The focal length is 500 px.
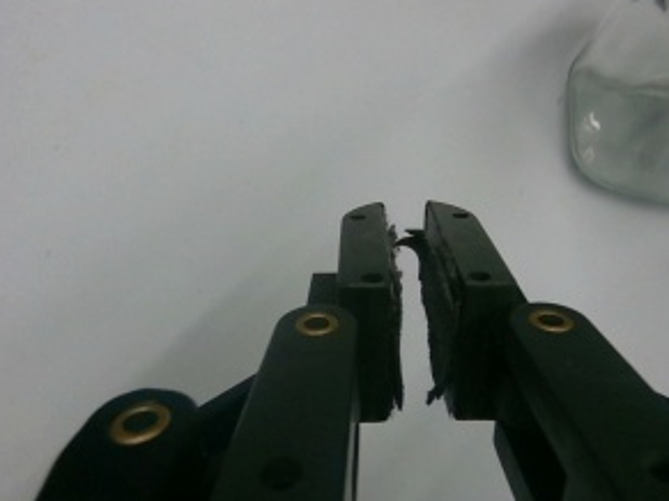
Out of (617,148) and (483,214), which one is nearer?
(483,214)

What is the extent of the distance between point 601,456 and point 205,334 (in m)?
0.13

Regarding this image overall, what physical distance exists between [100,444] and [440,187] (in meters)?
0.16

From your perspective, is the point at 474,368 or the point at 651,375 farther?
the point at 651,375

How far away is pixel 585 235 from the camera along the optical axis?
19.3 cm

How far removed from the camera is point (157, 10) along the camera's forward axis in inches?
8.32

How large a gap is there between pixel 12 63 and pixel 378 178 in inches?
5.54

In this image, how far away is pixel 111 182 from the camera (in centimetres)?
17.6

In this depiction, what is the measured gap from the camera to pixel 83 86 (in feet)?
0.63

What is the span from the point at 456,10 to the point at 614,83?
8.5cm

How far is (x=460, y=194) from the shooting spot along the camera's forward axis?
19.4cm

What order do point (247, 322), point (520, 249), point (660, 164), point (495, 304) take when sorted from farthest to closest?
point (660, 164)
point (520, 249)
point (247, 322)
point (495, 304)

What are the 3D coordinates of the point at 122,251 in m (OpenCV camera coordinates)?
(-0.068, 0.000, 0.166)

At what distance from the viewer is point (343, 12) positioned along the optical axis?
0.743 feet

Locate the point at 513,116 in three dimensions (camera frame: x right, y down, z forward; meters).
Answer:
(0.079, -0.059, 0.215)

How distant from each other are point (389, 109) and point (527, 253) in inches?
3.20

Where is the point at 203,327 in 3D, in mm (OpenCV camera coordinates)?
(-41, 24, 159)

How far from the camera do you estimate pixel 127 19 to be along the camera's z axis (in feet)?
0.68

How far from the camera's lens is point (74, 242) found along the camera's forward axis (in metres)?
0.17

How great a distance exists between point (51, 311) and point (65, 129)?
0.07 meters

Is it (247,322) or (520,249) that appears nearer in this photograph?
(247,322)

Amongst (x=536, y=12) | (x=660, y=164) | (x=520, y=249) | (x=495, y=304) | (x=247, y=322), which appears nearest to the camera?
(x=495, y=304)

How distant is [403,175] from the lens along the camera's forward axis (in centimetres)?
19.4
